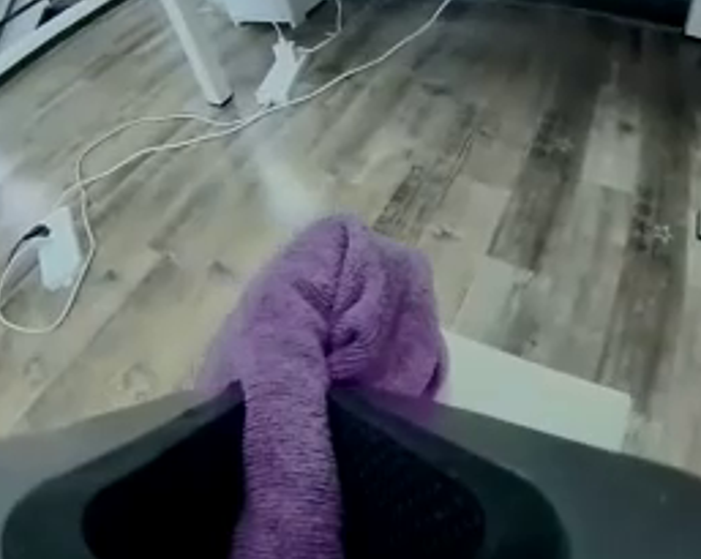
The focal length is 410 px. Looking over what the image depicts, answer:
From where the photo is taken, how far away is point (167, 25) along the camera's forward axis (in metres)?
1.385

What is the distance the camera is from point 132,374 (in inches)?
23.85

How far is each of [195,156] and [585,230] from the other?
794 mm

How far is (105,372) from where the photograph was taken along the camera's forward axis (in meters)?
0.612

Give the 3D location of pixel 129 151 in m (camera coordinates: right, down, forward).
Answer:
(-0.568, -0.315, 0.929)

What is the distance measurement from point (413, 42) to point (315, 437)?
44.19 inches

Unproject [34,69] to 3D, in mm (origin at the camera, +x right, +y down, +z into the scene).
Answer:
(-1545, -973, 1480)

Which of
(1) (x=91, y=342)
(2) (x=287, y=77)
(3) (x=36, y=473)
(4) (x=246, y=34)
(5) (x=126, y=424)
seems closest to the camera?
(3) (x=36, y=473)

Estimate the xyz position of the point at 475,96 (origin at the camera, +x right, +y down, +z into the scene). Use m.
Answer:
(0.281, -0.381, 0.825)

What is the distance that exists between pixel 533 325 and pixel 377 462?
1.749 feet

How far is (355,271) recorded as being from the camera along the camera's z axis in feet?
0.376

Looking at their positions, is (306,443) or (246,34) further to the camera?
(246,34)

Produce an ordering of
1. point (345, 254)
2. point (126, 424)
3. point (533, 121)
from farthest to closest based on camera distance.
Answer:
1. point (533, 121)
2. point (345, 254)
3. point (126, 424)

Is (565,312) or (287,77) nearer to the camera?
(565,312)

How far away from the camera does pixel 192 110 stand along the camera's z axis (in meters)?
0.978

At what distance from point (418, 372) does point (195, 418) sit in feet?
0.220

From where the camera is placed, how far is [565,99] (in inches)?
30.73

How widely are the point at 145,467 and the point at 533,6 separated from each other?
1.370m

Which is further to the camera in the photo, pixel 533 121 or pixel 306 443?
pixel 533 121

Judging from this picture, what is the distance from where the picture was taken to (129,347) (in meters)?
0.631

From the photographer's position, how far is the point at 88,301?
69.1 centimetres

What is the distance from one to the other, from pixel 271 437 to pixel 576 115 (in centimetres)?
88.3

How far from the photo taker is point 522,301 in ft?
1.915
